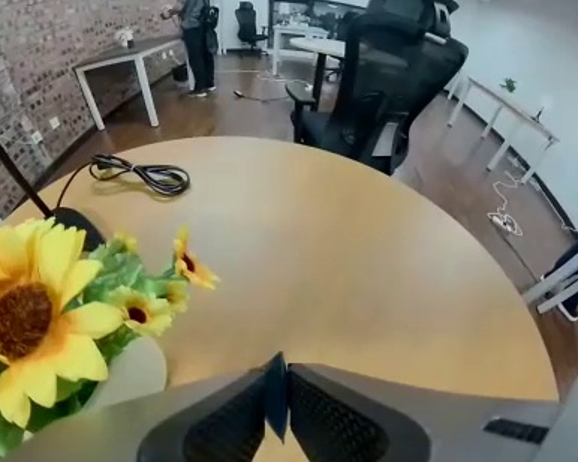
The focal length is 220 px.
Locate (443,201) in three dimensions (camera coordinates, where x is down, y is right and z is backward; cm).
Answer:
(-25.5, 127.6, -169.4)

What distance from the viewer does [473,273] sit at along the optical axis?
0.286m

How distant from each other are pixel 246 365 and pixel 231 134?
205.9 cm

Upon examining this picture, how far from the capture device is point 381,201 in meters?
0.354

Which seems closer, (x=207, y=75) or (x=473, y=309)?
(x=473, y=309)

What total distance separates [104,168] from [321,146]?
83.3 centimetres

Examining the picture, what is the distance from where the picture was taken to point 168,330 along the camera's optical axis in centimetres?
19.4

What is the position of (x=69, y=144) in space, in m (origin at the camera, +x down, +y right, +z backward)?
(-0.885, -2.077, -1.558)

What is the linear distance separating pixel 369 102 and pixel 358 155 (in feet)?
0.741

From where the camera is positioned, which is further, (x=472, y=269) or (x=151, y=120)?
(x=151, y=120)

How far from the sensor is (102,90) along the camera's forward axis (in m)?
1.835

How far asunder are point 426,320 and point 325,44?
2218 millimetres

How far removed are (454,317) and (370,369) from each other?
0.137 meters

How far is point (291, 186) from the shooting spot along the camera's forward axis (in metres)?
0.351

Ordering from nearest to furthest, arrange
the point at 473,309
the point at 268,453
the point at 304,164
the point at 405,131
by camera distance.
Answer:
the point at 268,453 < the point at 473,309 < the point at 304,164 < the point at 405,131

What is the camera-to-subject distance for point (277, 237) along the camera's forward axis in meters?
0.286

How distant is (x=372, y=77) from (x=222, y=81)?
3.017 metres

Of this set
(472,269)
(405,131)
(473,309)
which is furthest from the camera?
(405,131)

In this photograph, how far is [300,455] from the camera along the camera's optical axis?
0.141 meters

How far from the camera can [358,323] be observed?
0.741 feet

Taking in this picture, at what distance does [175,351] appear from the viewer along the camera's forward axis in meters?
0.183

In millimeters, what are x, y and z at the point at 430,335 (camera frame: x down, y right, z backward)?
(116, 164, -223)

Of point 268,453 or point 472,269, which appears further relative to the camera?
point 472,269
